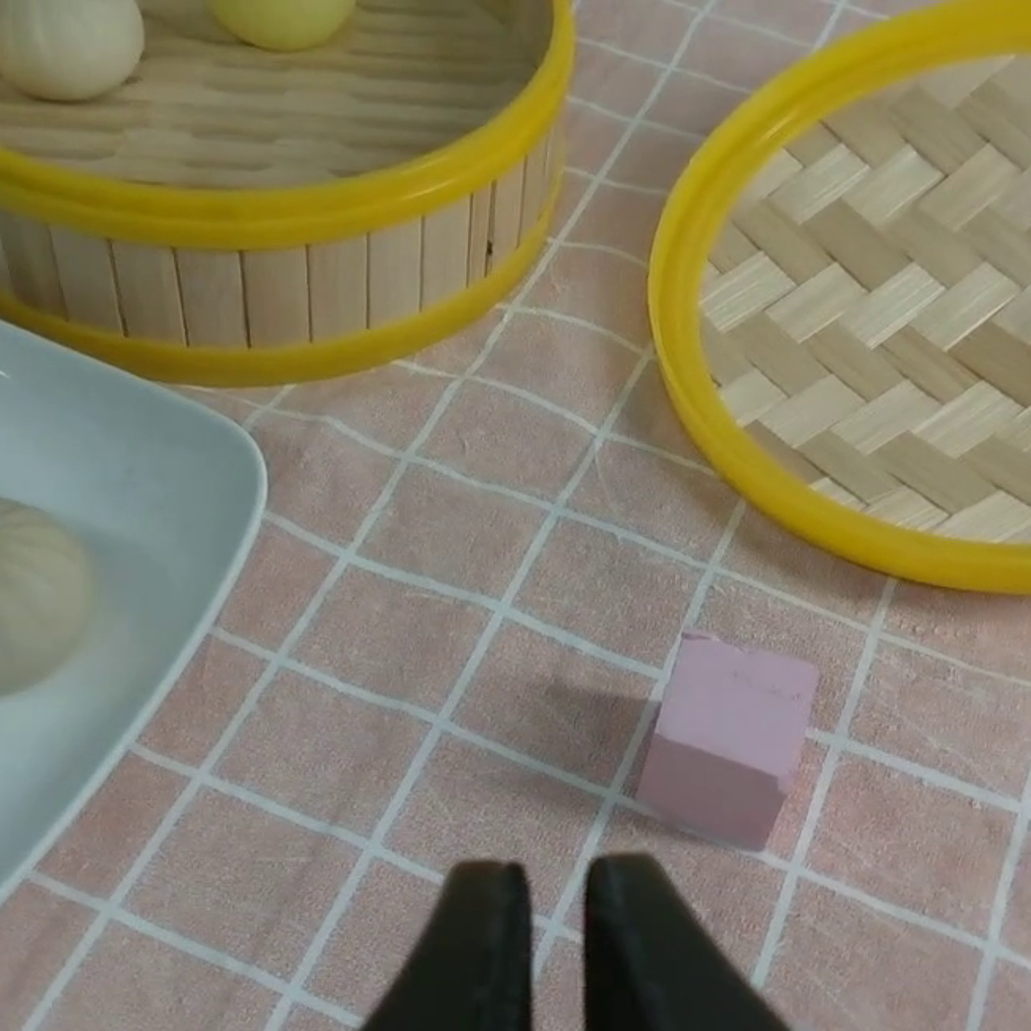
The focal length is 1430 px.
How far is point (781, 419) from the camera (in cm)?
44.7
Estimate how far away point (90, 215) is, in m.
0.41
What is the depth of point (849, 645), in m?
0.40
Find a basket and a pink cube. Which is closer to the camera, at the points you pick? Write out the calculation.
Basket: at (247, 223), depth ~ 40.6 cm
Pink cube: at (718, 777), depth ~ 34.0 cm
Comparison: 34.0 < 40.6
Answer: pink cube
